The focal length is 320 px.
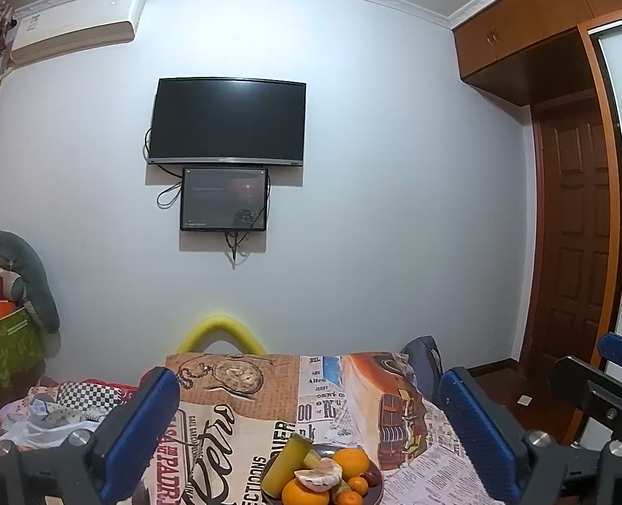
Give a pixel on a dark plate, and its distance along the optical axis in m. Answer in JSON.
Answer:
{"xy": [371, 494], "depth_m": 0.383}

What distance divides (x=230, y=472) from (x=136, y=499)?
170mm

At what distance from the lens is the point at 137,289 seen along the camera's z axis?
1.379m

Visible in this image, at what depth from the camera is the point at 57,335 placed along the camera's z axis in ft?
4.125

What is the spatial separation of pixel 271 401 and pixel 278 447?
0.155m

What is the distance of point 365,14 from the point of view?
61.72 inches

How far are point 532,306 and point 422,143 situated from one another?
4.606ft

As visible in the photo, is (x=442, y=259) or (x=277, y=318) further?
(x=442, y=259)

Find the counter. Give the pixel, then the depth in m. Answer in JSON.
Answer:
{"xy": [225, 470], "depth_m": 0.433}

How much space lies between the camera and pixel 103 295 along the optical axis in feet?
4.361

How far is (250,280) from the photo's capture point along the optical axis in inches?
60.00

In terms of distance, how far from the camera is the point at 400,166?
5.535 feet

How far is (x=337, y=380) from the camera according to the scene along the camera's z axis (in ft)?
2.486

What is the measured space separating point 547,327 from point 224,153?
226.9 centimetres

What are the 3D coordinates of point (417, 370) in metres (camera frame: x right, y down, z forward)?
(0.566, 0.614, 1.555)

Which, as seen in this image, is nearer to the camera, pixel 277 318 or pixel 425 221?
pixel 277 318

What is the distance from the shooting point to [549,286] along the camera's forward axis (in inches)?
69.75

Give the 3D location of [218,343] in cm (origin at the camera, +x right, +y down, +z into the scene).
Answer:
(-45.0, 43.4, 147.4)

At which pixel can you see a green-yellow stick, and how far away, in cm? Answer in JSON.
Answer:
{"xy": [286, 465], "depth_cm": 38.0}

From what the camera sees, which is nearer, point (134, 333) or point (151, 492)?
point (151, 492)
